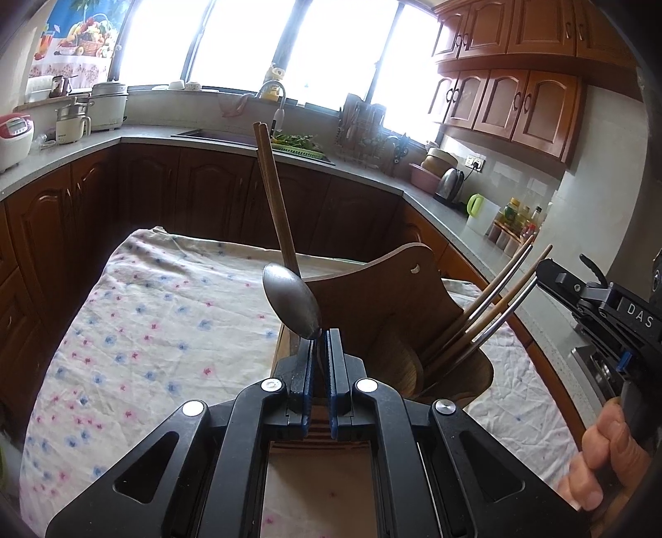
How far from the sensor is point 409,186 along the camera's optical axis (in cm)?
136.7

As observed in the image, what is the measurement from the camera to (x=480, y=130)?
0.94 m

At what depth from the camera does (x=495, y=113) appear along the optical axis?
2.750 ft

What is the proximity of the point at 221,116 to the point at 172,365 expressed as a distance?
157.8 cm

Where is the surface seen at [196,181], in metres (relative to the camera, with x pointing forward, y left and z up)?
(1.023, 0.556, 0.412)

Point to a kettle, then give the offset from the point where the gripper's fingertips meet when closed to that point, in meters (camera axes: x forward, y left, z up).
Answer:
(450, 182), offset (1.085, -0.731, 0.529)

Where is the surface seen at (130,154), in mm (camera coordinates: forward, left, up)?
(869, 889, 556)

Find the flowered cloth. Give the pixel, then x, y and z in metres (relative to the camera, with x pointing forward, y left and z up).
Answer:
[157, 306], at (0.267, 0.198, -0.042)

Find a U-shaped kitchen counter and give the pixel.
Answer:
(75, 148)

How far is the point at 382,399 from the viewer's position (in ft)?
0.24

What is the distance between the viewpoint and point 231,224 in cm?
117.6

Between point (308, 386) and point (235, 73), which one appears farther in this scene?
point (235, 73)

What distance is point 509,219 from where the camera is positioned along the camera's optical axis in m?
0.98

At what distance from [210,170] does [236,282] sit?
880mm

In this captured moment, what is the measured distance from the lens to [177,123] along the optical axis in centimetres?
126.1

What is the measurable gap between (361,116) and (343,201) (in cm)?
58.4

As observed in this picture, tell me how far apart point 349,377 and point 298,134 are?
1590 mm

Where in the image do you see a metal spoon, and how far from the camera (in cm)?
[292,301], 10.4 cm

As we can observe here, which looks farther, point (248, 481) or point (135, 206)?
point (135, 206)

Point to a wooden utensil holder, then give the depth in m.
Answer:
(396, 298), 0.163 m

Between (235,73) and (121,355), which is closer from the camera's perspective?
(121,355)

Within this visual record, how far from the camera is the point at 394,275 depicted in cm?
15.6
